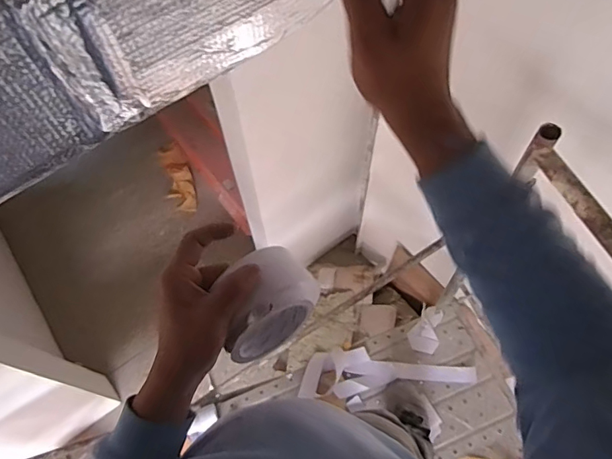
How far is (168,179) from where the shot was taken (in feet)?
8.577

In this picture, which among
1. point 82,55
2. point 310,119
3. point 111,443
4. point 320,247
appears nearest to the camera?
point 82,55

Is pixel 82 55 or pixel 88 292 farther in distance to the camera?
pixel 88 292

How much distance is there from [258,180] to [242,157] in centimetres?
12.3

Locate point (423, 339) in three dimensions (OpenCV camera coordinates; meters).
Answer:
(0.362, 0.341, 1.450)

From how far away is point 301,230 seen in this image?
193.9 centimetres

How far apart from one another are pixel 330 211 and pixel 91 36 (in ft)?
5.666

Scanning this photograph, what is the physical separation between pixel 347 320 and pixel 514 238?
1.809 m

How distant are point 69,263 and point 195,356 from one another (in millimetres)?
2500

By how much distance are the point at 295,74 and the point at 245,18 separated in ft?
3.646

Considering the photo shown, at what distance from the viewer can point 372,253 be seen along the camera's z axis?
2.255 metres

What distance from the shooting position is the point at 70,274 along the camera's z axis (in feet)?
8.380

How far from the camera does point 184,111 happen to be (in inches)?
94.79

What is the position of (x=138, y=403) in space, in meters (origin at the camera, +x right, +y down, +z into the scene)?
(-0.146, 0.151, 0.396)

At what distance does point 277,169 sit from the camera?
1614mm

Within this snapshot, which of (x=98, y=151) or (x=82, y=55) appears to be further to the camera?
(x=98, y=151)

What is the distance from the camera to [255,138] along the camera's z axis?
4.792 ft

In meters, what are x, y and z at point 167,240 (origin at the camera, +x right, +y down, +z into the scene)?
(-0.782, 0.060, 2.580)

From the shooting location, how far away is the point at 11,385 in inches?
56.16

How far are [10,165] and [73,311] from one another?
2.492 meters

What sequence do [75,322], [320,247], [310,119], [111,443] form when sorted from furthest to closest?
[75,322] > [320,247] > [310,119] > [111,443]

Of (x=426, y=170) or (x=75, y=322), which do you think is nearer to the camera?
(x=426, y=170)

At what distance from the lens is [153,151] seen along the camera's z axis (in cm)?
269.8
